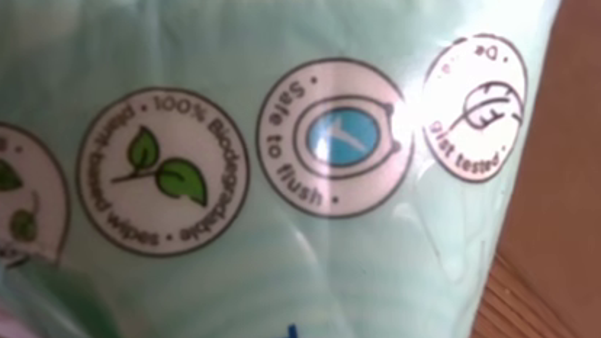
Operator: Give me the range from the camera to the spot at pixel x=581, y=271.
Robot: 0.298 m
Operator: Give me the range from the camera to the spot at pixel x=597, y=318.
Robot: 0.331 m
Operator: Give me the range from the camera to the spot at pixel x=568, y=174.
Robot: 0.242 m
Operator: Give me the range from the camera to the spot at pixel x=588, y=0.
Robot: 0.172 m
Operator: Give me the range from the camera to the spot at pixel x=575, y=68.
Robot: 0.195 m
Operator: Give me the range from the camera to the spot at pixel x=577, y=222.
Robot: 0.265 m
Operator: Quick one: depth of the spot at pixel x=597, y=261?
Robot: 0.284 m
